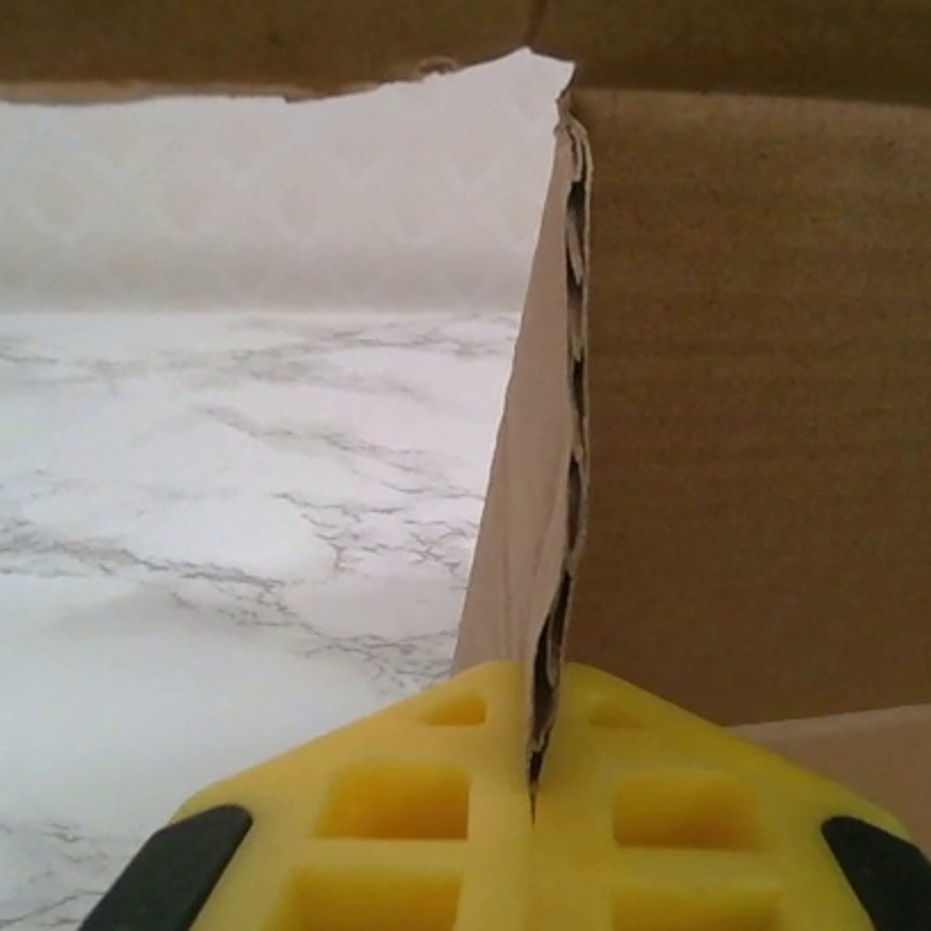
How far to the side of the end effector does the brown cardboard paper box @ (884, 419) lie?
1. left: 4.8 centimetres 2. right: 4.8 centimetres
2. right: 4.8 centimetres
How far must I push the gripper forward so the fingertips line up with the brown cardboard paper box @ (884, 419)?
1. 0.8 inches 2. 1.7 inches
2. 1.7 inches
